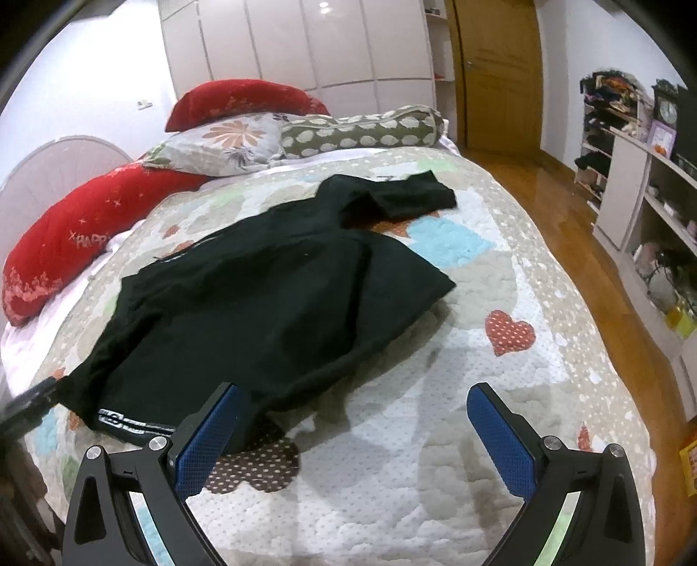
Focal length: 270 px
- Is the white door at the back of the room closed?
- Closed, but it's brown wood, not white
- How much greater is the camera distance to the floral pillow @ (x=227, y=139) than to the surface at (x=246, y=274) in mm? Tell me briefly.
- Close to 349 mm.
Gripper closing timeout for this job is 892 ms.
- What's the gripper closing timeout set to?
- 892 ms
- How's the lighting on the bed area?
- Bright indoor light, with soft shadows
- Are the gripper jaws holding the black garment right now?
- No, the jaws are open and the garment is lying on the bed.
- Estimate the distance between the camera and the spotted bolster @ (x=362, y=131). Report lengths in mm. Tell me briefly.
- Maybe 547 mm.
- Range to the bed @ (x=514, y=270) in mm? Tell me briefly.
- That's 227 mm.
